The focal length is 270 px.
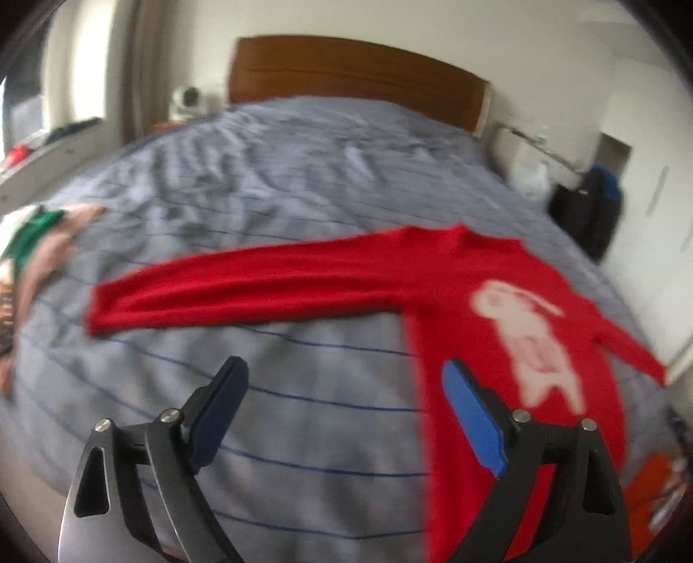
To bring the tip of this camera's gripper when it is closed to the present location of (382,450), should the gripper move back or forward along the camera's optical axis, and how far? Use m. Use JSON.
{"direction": "forward", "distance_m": 0.030}

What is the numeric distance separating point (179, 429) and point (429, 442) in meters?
0.171

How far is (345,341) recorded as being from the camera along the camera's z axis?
0.728ft

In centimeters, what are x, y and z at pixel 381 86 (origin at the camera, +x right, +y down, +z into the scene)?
(24.0, -133.2, 140.5)

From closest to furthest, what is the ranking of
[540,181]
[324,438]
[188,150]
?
[324,438] < [188,150] < [540,181]

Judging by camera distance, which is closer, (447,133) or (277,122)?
(277,122)

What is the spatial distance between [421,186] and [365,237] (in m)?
0.348

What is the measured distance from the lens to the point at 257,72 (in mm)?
1337

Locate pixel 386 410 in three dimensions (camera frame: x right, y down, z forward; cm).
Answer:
(3.0, 9.2, 18.3)

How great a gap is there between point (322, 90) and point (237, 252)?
1.712 metres

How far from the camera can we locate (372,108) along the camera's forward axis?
124.1 centimetres

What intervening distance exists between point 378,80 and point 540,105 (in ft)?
4.670

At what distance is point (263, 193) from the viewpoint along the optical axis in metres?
0.417

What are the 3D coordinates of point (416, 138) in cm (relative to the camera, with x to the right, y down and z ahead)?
(35.4, -74.4, 116.8)

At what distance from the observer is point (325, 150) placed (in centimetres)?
70.4

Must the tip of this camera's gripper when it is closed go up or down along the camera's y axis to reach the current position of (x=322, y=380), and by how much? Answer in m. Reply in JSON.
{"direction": "down", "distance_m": 0.036}

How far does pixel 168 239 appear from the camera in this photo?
277mm

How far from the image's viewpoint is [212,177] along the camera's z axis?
0.446 metres

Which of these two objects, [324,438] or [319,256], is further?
[319,256]

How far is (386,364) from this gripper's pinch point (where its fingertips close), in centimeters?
9.2

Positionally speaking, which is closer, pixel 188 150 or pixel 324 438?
pixel 324 438

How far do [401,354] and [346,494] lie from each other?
124 mm

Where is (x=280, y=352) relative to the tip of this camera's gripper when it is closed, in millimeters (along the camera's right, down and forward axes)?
(-52, 18, 75)

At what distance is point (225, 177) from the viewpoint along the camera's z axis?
456 mm

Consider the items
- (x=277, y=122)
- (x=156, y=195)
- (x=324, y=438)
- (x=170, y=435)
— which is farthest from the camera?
(x=277, y=122)

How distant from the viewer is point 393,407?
0.607 ft

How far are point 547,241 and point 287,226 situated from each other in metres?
0.631
